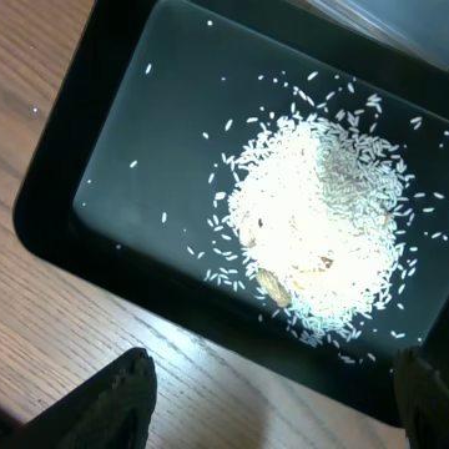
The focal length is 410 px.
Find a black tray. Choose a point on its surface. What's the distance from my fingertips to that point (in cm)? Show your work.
Where the fingertips would meet: at (267, 369), depth ≈ 9.5 cm
Black tray: at (131, 116), depth ≈ 26.1 cm
Forward = object depth − fingertip depth = 26.1 − 9.5 = 16.6 cm
Right of the fingertips ≈ -9.0 cm
Down from the fingertips ≈ -10.4 cm
Straight-line distance = √(forward² + right² + down²) = √(16.6² + (-9.0)² + (-10.4)²) = 21.6 cm
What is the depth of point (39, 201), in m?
0.245
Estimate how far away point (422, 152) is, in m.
0.251
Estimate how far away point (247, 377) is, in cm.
27.4
